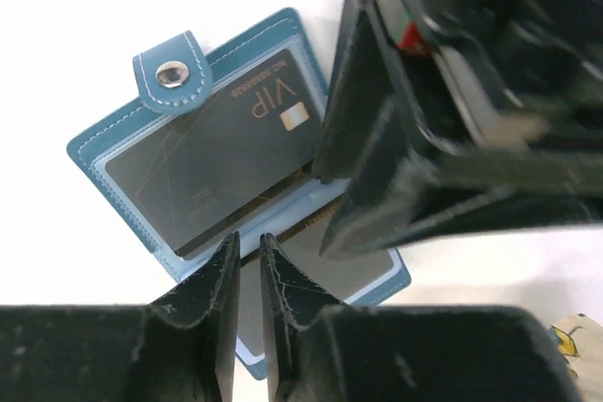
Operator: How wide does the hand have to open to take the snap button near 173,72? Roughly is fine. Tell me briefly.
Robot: That'd be about 1cm.
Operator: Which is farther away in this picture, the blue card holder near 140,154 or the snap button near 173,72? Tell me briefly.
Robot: The blue card holder is farther.
